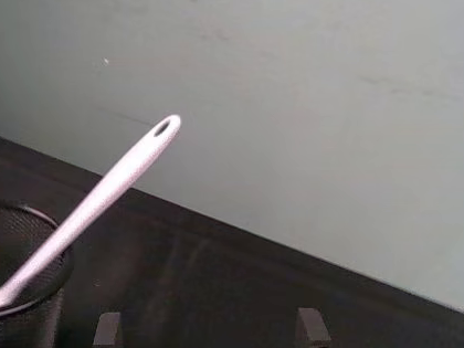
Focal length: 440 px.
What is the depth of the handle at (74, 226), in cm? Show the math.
Physical size: about 12.6 cm
Opposite edges: (9, 296), (178, 116)
Apparent size = sqrt((178 - 9)^2 + (296 - 116)^2) = 247 px
Depth = focal length * physical size / apparent size = 440 * 12.6 / 247 = 22.4 cm
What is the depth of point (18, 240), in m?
0.25
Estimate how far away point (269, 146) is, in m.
0.75
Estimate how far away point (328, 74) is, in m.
0.68
